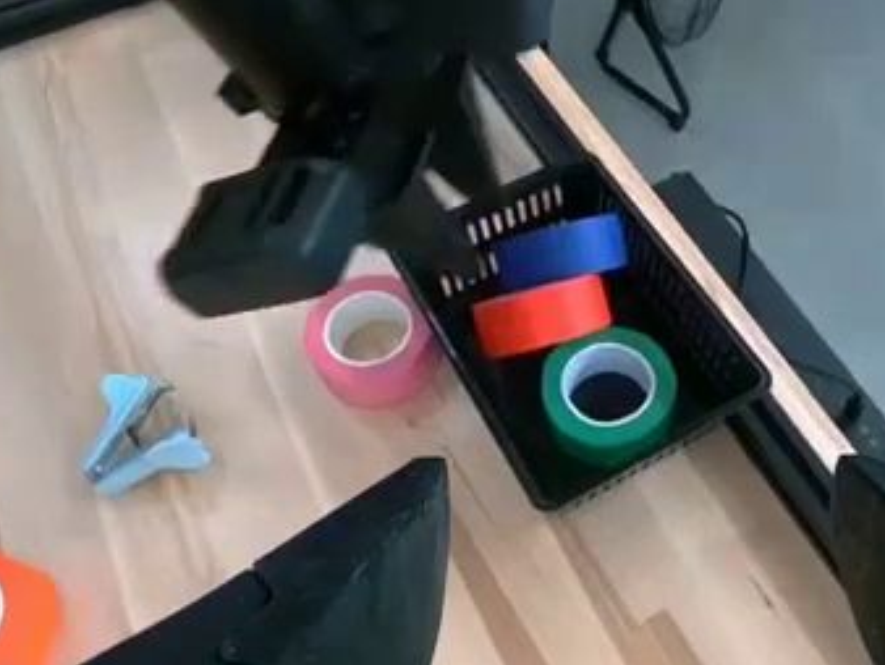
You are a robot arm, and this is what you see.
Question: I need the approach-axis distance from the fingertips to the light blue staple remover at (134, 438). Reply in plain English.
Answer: That'd be 25.7 centimeters.

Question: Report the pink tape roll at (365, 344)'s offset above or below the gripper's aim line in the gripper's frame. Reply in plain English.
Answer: The up/down move of the end effector in its own frame that lines it up with the pink tape roll at (365, 344) is 9.6 centimeters down.

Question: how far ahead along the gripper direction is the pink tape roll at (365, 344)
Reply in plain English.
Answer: 30.6 centimeters in the pointing direction.

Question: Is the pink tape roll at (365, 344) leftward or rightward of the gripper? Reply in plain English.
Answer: Should be left.

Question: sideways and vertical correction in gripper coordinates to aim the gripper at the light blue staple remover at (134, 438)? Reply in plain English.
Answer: It's 21.5 centimeters left and 12.4 centimeters down in the gripper's frame.

